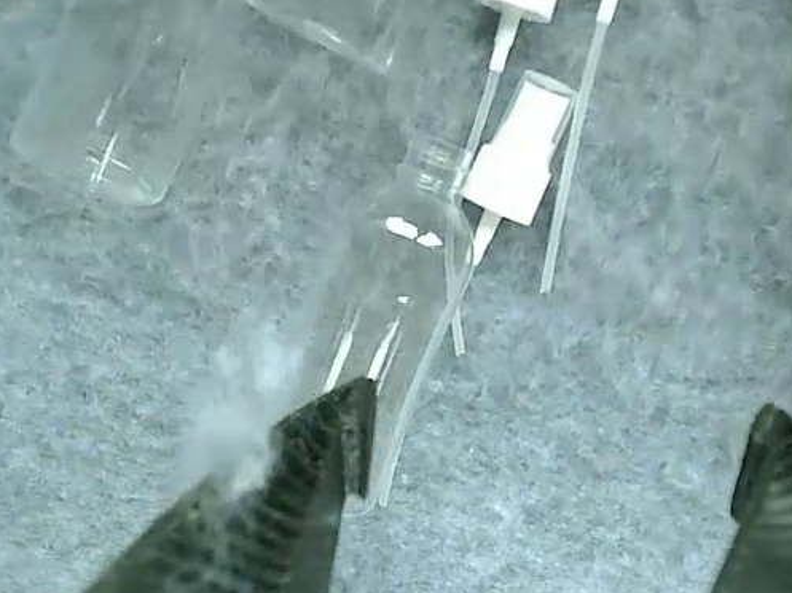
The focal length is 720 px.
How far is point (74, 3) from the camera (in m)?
0.22
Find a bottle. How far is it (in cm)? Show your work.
Position in the image: (391, 295)
Edge pixels: (318, 295), (439, 340)
Size in pixels = sqrt((439 - 318)^2 + (340 - 295)^2) = 129 px
Actual size: about 4.2 cm
Depth = focal length * actual size / size in pixels = 720 * 4.2 / 129 = 23.4 cm
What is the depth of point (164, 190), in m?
0.23
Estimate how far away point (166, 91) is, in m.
0.22
